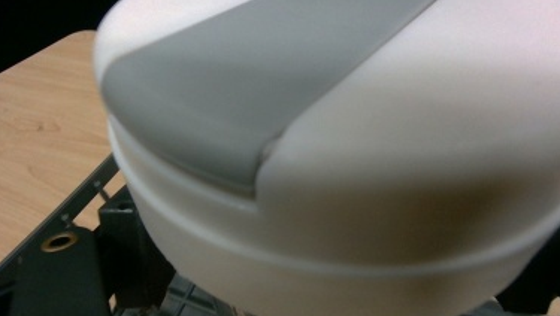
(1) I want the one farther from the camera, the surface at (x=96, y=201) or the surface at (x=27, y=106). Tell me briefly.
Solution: The surface at (x=27, y=106), I'd say.
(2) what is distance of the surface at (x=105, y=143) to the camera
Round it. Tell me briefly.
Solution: 12 inches from the camera.
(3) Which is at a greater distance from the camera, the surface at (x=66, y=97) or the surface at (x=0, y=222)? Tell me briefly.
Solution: the surface at (x=66, y=97)
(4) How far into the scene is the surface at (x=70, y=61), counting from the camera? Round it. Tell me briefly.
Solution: About 17 inches.
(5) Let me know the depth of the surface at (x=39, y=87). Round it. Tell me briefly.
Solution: I'd estimate 15 inches.
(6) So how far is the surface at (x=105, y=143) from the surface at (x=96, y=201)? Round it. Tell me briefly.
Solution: Roughly 3 inches.
